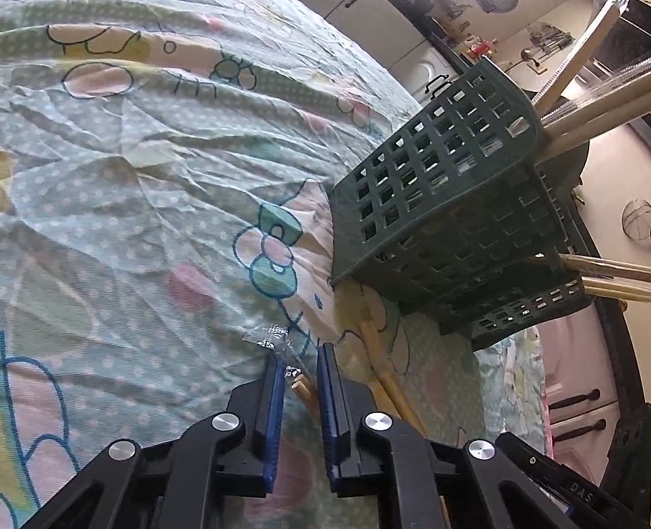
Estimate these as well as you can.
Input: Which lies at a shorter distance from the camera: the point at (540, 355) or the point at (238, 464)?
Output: point at (238, 464)
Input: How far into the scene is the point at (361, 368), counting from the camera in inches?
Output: 5.6
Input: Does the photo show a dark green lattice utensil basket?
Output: Yes.
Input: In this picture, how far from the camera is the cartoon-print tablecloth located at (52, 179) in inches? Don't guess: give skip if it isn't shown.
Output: 3.2
